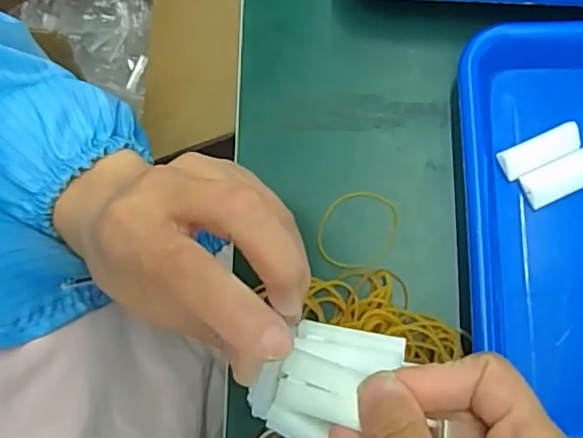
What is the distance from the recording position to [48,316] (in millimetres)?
262

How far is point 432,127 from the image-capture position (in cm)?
33.7

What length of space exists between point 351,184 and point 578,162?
133 millimetres

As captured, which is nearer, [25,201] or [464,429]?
[464,429]

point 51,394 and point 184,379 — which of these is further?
point 184,379

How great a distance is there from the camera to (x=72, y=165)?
0.953 feet

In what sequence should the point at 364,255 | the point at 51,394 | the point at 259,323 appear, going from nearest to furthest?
the point at 259,323
the point at 51,394
the point at 364,255

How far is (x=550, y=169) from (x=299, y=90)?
15.7 centimetres

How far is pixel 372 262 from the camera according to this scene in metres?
0.328

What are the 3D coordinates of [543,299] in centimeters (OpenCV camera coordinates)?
(14.1, 4.5, 30.7)

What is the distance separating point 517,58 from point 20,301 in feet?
0.934

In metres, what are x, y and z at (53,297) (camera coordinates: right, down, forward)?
(-0.101, 0.033, 0.268)

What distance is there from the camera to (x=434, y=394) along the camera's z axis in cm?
20.4

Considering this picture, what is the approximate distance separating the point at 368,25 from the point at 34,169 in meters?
0.208

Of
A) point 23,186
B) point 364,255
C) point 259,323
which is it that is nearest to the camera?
point 259,323

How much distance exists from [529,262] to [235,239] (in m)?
0.192

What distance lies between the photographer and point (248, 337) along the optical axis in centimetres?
18.1

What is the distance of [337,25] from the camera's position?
364 mm

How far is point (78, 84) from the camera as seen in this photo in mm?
315

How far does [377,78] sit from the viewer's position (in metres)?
0.350

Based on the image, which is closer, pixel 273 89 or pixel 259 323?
pixel 259 323

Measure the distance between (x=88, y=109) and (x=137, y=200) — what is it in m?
0.113

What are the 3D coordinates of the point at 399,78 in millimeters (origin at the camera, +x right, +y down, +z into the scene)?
(67, -87, 347)
